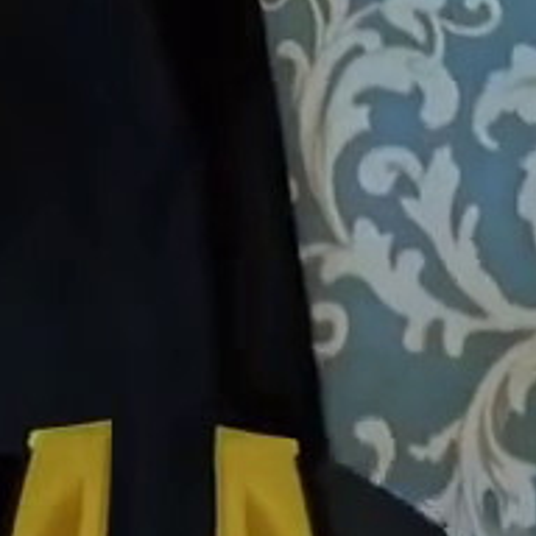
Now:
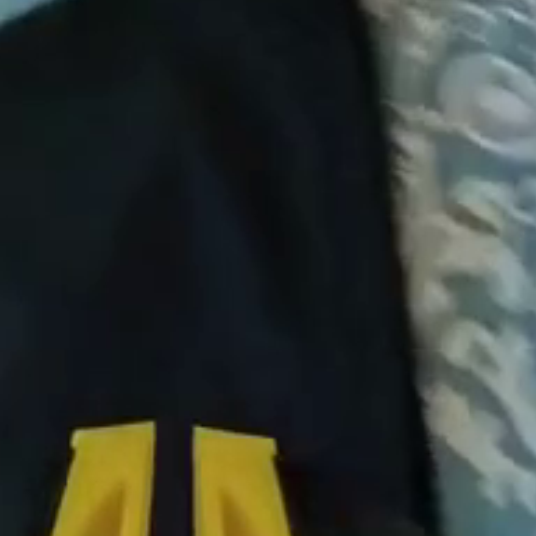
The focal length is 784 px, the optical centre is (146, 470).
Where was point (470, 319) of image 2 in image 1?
[392, 143]
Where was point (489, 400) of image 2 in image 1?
[413, 233]
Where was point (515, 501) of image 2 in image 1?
[440, 348]
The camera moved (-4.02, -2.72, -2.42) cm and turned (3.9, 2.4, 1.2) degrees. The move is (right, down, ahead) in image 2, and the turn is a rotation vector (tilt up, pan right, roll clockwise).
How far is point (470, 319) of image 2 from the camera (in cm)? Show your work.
In image 1: (392, 143)
Lens distortion: too large to triangulate
Depth by eye ≈ 21.1 cm
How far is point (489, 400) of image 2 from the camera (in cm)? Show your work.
In image 1: (413, 233)
Lens distortion: too large to triangulate
Depth by eye ≈ 21.0 cm
